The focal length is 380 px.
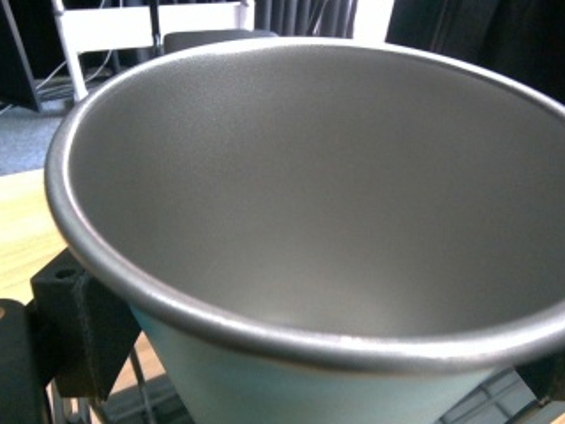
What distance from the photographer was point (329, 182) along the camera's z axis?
127 mm

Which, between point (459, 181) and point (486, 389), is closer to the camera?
point (459, 181)

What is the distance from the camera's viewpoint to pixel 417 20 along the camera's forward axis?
4.711ft

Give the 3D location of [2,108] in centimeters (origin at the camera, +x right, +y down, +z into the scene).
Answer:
(-121.5, -44.9, 161.8)

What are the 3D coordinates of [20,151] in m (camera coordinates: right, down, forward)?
(-0.987, -0.229, 1.407)

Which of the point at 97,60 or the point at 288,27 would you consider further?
the point at 288,27

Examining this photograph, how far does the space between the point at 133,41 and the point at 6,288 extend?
60.07 inches

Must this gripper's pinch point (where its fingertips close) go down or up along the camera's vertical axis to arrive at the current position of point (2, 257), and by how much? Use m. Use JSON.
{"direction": "down", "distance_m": 0.024}

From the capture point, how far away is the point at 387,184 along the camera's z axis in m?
0.120

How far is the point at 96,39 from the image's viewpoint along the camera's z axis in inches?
57.63

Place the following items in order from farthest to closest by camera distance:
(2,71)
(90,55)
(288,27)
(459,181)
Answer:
(288,27)
(90,55)
(2,71)
(459,181)

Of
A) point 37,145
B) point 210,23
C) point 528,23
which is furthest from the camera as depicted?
point 210,23

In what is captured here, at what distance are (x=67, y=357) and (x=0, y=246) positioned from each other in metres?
0.255

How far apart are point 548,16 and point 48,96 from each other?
192.0cm

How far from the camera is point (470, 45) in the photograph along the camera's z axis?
1.359 metres

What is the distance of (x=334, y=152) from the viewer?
0.123 meters

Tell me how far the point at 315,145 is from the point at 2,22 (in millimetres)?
1508

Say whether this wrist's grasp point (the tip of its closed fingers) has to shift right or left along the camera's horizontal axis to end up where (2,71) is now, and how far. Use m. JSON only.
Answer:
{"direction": "left", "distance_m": 1.001}

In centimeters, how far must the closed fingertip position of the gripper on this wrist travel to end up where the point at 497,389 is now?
15.9

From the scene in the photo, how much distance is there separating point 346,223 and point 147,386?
13.1 centimetres

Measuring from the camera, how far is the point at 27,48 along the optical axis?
1.671 meters

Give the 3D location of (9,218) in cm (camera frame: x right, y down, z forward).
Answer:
(-21.1, 0.5, 28.9)

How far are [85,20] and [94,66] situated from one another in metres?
0.449

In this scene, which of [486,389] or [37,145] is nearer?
[486,389]

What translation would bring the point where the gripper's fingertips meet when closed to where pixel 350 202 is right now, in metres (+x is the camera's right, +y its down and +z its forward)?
(0.016, -0.011, 0.014)

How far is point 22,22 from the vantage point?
1.596 metres

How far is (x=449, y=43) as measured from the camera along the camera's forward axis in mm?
1376
